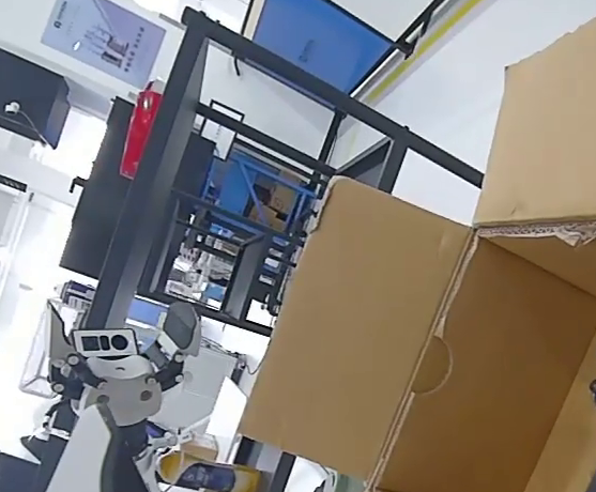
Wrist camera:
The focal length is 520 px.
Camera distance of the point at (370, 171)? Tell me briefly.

The camera is separated from the point at (370, 171) by 957 mm.

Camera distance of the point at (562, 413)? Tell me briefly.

The camera is separated from the point at (562, 413) by 426 mm.

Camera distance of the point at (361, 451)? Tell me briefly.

The camera is separated from the point at (361, 451) by 406 mm.

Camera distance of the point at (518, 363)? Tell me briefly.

The camera is separated from the point at (518, 363) by 424 mm.

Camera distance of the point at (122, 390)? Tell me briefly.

The camera is separated from the point at (122, 390) by 488 mm.

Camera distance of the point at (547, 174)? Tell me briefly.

The camera is separated from the point at (547, 174) by 325 mm.

